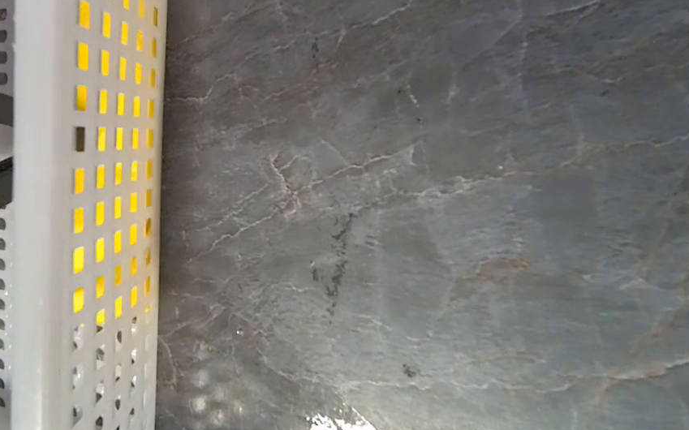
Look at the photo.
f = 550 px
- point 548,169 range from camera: 0.183m.
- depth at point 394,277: 0.198m.
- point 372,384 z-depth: 0.204m.
